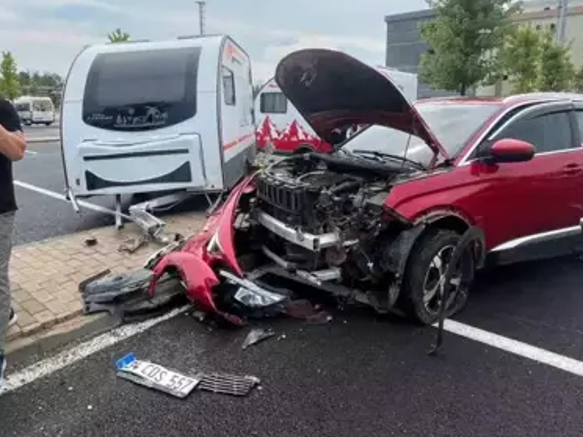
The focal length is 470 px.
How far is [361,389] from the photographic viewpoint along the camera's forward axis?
286 centimetres

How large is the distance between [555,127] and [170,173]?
433 centimetres

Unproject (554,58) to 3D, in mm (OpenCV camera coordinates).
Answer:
(13060, -8016, 22451)

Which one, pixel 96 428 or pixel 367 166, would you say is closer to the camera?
pixel 96 428

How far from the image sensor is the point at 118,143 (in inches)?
227

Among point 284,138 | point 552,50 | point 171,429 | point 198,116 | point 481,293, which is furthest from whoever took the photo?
point 552,50

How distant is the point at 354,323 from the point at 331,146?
74.8 inches

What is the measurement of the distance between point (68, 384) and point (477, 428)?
2.32m

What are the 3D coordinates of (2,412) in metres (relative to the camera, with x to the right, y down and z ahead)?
(-1.57, 1.03, 2.69)

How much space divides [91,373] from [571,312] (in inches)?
141

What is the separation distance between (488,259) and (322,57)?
7.17 ft

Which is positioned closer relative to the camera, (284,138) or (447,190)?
(447,190)

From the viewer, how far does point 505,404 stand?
273 cm

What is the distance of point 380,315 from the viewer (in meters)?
3.68

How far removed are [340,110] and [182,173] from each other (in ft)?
8.13

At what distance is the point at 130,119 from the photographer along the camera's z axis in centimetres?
580

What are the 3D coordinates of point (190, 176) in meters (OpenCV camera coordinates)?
(-1.29, -0.57, 5.94)

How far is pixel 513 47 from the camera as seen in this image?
21417mm

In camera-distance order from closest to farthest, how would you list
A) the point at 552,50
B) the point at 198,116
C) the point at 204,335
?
the point at 204,335 < the point at 198,116 < the point at 552,50

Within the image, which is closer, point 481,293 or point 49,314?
point 49,314

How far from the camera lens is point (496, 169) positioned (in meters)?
3.78

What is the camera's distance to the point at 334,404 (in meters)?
2.73

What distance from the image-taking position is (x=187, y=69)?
19.5 feet
